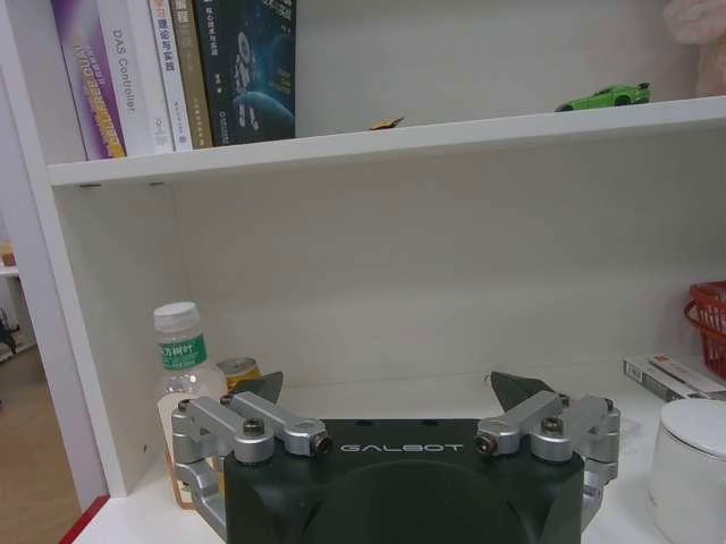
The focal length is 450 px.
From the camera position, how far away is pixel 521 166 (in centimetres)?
61.6

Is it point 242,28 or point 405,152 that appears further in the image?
point 242,28

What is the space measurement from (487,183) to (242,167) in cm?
35.9

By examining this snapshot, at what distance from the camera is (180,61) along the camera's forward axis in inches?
16.80

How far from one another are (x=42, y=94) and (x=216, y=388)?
1.033 feet

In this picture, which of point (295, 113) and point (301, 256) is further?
point (301, 256)

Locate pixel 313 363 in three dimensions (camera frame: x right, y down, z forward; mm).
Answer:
(-76, 131, 691)

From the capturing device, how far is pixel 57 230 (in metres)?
0.413

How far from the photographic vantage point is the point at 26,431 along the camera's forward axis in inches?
87.48

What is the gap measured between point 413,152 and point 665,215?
0.423 metres

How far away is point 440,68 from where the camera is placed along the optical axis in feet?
1.947

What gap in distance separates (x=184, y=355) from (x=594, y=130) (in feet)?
1.393

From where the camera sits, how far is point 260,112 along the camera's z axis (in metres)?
0.505

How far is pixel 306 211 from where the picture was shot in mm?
640

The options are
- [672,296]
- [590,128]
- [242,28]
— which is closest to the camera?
[590,128]

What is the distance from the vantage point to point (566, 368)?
26.24 inches

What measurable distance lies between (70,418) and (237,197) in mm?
467

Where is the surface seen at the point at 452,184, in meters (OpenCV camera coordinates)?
(0.124, -0.132, 0.625)

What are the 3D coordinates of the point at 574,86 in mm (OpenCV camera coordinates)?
(283, -257, 592)

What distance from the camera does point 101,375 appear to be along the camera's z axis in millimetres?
452

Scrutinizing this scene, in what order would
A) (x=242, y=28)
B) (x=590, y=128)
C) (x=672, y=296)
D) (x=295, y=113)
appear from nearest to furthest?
(x=590, y=128) → (x=242, y=28) → (x=295, y=113) → (x=672, y=296)

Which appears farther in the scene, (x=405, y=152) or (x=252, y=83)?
(x=252, y=83)

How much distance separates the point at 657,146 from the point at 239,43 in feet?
1.818
